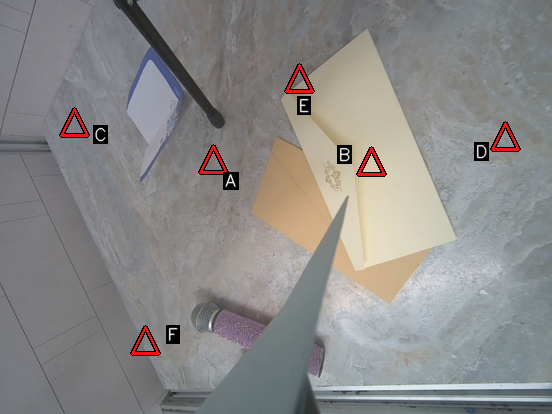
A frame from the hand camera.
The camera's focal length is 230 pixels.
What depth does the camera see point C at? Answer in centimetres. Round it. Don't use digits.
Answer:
fifty-four centimetres
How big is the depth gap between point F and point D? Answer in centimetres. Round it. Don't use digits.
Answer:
forty centimetres
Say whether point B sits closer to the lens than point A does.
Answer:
yes
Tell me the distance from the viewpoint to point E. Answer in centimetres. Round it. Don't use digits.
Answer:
twenty-eight centimetres
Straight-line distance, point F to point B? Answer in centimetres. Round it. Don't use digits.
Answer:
sixty-eight centimetres
